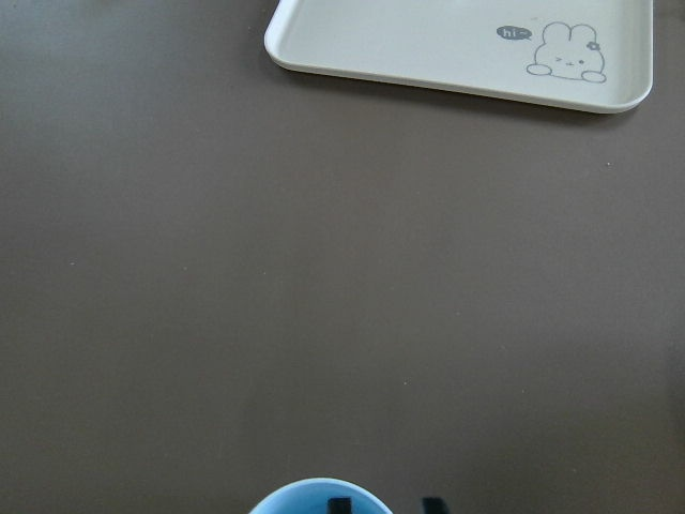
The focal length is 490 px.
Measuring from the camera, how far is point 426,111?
0.386m

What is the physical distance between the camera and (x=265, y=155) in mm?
381

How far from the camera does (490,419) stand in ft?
0.935

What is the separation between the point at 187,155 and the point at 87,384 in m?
0.181

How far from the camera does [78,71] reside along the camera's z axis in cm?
44.1

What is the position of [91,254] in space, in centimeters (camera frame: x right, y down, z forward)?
(-18.2, -0.1, 35.6)

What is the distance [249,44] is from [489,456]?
1.235 ft

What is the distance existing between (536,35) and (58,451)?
46.1 centimetres

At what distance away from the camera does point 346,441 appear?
286 mm

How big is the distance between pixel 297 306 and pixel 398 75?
7.96 inches

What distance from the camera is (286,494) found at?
202 millimetres

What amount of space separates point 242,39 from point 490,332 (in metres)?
0.329

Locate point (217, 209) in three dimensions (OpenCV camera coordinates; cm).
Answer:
(-9.3, -3.4, 36.4)

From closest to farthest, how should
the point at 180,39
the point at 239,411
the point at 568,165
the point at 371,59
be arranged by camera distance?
1. the point at 239,411
2. the point at 568,165
3. the point at 371,59
4. the point at 180,39

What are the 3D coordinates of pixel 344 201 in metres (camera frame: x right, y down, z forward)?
(0.000, -0.039, 0.357)

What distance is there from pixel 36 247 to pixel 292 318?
20.2cm

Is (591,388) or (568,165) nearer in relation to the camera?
(591,388)

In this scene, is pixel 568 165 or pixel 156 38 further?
pixel 156 38

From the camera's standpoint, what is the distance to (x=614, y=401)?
11.16 inches

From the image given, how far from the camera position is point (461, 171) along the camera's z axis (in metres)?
0.359

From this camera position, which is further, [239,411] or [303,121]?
[303,121]

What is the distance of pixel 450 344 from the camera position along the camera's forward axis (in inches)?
12.04

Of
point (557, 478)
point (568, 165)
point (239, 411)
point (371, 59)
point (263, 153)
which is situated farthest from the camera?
point (371, 59)
